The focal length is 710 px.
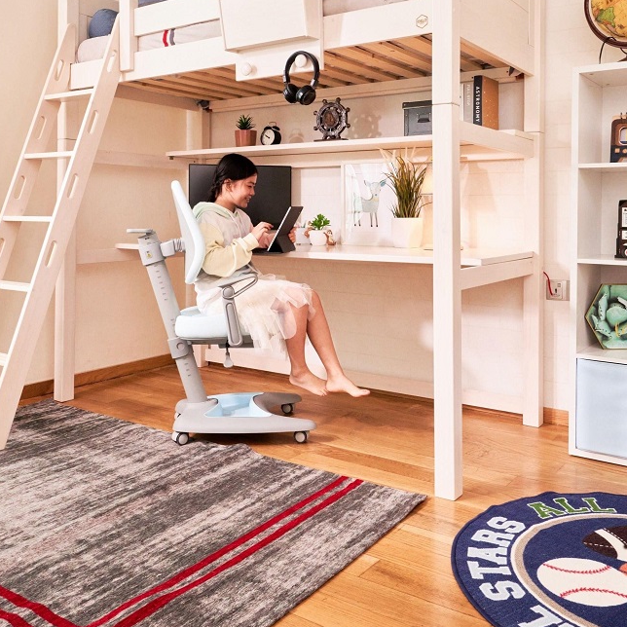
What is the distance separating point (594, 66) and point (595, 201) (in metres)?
0.55

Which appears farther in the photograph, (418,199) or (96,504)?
(418,199)

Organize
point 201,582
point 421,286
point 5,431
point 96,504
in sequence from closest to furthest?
point 201,582 → point 96,504 → point 5,431 → point 421,286

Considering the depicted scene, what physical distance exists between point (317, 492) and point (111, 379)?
6.70 ft

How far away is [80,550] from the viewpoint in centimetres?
206

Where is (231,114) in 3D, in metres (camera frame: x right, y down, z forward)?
(-0.49, -1.18, 4.19)

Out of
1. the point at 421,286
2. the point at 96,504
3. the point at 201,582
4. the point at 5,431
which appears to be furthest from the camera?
the point at 421,286

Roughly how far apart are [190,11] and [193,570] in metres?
2.21

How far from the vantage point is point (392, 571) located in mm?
1925

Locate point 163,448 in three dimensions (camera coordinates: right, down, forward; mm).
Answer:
(-606, 543, 2920)

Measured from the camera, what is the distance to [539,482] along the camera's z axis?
8.25 ft

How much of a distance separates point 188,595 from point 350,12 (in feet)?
6.48

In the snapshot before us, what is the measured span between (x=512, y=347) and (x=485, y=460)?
29.1 inches

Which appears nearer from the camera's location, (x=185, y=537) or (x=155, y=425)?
(x=185, y=537)

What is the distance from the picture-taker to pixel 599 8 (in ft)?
8.73

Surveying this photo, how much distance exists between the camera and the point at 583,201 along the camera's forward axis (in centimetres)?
276

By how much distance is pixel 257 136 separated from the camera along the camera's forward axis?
156 inches

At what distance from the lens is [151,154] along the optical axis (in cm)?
414

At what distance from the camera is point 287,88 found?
8.54ft

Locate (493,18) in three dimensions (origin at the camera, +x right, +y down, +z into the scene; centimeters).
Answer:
(68, -111, 263)

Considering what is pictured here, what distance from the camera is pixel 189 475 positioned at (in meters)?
2.63

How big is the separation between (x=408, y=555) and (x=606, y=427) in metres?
1.11
